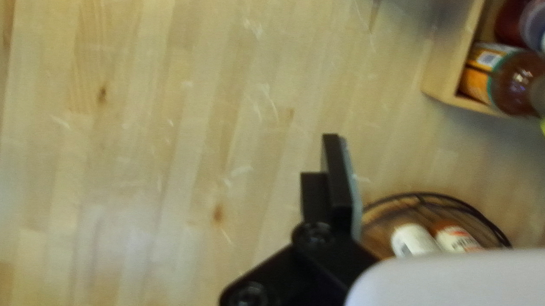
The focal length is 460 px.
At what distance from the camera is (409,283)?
74 mm

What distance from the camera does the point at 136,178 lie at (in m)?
0.50

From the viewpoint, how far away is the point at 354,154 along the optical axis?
1.664ft

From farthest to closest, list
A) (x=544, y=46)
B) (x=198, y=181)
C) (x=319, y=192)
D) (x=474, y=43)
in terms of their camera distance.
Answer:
(x=198, y=181) → (x=474, y=43) → (x=544, y=46) → (x=319, y=192)

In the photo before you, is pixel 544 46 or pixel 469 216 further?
pixel 469 216

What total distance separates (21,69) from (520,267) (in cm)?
48.9

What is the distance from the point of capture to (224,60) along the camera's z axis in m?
0.47

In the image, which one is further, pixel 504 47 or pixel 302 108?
pixel 302 108

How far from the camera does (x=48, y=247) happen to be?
1.697 ft

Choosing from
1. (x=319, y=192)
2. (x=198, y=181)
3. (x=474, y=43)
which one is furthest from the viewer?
(x=198, y=181)

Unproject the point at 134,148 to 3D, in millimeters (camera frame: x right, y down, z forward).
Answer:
(-145, -5, 490)

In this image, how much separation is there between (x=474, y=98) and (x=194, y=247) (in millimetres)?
338

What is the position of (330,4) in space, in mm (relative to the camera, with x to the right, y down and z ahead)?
(59, -150, 457)

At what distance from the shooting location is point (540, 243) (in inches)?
21.90

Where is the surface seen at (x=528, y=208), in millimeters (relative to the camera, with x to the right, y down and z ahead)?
(308, 67, 541)

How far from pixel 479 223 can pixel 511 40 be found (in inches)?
8.35

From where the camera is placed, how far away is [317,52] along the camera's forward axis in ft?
1.54

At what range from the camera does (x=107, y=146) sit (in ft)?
1.60

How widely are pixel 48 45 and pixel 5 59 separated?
0.144 ft

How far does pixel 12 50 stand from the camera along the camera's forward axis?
1.485 feet

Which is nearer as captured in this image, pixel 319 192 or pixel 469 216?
pixel 319 192

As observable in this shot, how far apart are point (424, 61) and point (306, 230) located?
0.42m

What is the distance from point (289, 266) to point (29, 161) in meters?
0.46
